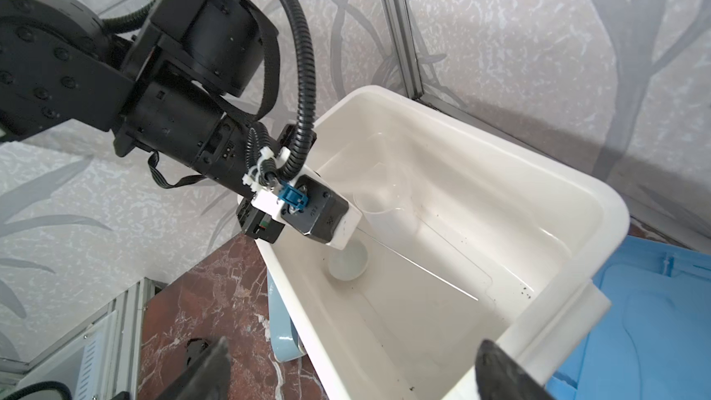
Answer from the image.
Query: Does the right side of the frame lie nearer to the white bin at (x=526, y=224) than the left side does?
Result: yes
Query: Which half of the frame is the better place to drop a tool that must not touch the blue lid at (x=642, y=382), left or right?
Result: left
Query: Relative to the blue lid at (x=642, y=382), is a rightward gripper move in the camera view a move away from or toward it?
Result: toward
